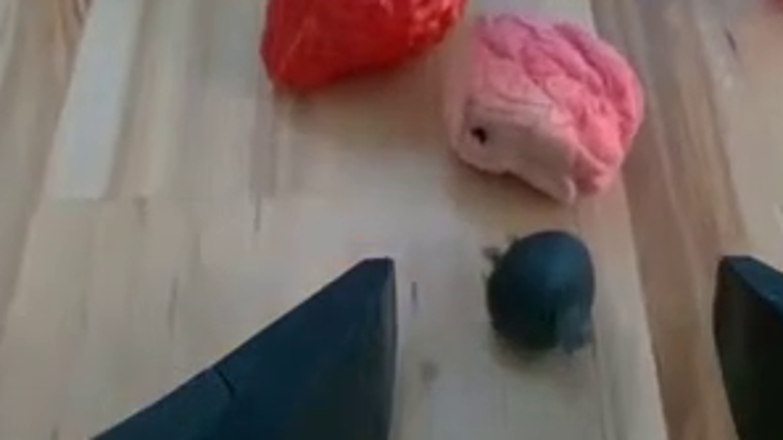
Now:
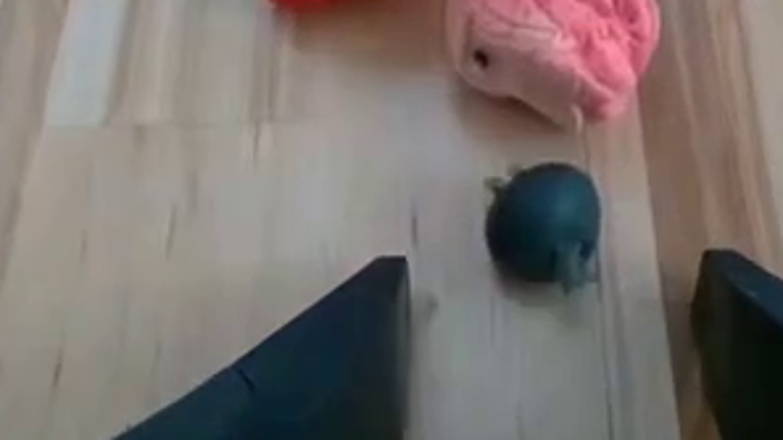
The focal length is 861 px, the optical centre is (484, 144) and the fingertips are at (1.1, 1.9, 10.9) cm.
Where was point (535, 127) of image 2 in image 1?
[530, 199]
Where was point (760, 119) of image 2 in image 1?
[735, 192]
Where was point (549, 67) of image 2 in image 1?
[547, 139]
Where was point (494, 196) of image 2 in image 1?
[492, 265]
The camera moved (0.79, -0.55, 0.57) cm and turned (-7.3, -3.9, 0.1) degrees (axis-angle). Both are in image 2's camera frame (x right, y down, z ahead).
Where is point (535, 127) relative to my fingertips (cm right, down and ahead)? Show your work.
In image 1: (530, 199)
Lens distortion: small
With the camera's turn undone = (530, 199) rotated by (7.3, 3.9, -0.1) degrees = (589, 89)
Parallax in x = 589 − 535 = 54 px
Pixels from centre = 589 − 484 = 105 px
Depth = (focal length × move right − pixels from centre × move ahead) / parallax = (861 × 0.79 − 105 × 0.57) / 54 = (680.19 − 59.85) / 54 = 620.34 / 54 = 11.5 cm
Right of the camera = (x − centre x) × depth / focal length = (535 − 484) × 11.5 / 861 = 0.7 cm
Down from the camera = (y − centre y) × depth / focal length = (127 − 144) × 11.5 / 861 = -0.2 cm
Offset = (right, down, depth) − fingertips = (0.7, -0.2, 11.5) − (1.1, 1.9, 10.9) = (-0.4, -2.1, 0.6) cm
Between the fingers? maybe
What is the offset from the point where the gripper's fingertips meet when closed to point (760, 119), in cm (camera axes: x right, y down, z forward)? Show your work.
In image 1: (735, 192)
Lens distortion: small
With the camera's turn undone = (735, 192) rotated by (7.3, 3.9, -0.1) degrees = (800, 81)
Parallax in x = 800 − 760 = 40 px
Pixels from centre = 800 − 484 = 316 px
Depth = (focal length × move right − pixels from centre × move ahead) / parallax = (861 × 0.79 − 316 × 0.57) / 40 = (680.19 − 180.12) / 40 = 500.07 / 40 = 12.5 cm
Right of the camera = (x − centre x) × depth / focal length = (760 − 484) × 12.5 / 861 = 4.0 cm
Down from the camera = (y − centre y) × depth / focal length = (119 − 144) × 12.5 / 861 = -0.4 cm
Offset = (right, down, depth) − fingertips = (4.0, -0.4, 12.5) − (1.1, 1.9, 10.9) = (2.9, -2.3, 1.6) cm
Between the fingers? no
